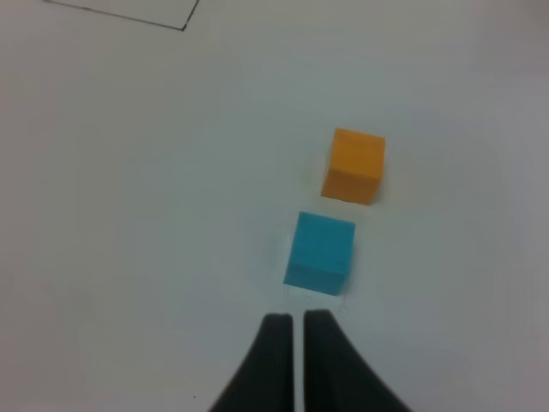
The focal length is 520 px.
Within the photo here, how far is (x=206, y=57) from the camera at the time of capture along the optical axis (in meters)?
0.49

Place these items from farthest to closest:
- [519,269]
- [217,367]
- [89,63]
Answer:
[89,63] > [519,269] > [217,367]

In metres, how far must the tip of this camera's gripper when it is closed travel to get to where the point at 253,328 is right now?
0.23

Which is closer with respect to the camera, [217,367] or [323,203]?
[217,367]

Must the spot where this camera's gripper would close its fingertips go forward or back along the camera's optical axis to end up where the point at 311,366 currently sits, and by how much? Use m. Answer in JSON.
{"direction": "back", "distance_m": 0.022}

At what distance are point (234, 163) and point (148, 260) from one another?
109 mm

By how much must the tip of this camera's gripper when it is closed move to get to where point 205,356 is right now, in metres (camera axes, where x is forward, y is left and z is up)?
(0.214, 0.048, -0.064)

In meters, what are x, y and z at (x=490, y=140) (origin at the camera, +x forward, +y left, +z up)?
(0.467, -0.195, 0.062)

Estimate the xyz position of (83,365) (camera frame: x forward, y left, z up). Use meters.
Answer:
(0.325, 0.118, -0.097)

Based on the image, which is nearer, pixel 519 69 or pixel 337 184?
pixel 337 184

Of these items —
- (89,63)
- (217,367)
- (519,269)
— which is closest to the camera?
(217,367)

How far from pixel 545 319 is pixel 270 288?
0.20m

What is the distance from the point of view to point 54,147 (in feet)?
1.37

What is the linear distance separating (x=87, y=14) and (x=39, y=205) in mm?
228

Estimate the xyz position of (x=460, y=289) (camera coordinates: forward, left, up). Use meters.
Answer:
(0.380, -0.137, -0.058)

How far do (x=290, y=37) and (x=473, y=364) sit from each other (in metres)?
0.35

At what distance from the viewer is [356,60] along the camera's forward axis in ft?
1.68

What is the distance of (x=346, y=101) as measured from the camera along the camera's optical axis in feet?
1.57

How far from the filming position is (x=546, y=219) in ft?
1.38

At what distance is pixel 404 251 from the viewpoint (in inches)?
15.53

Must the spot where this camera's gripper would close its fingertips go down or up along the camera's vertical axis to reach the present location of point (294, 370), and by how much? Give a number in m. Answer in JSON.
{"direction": "down", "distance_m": 0.073}

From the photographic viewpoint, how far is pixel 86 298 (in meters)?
0.35

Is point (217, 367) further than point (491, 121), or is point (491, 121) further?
point (491, 121)

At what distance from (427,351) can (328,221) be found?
11.0 cm

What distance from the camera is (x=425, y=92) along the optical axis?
49.5cm

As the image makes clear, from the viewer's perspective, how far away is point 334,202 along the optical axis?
413 mm

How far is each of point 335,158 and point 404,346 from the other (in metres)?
0.14
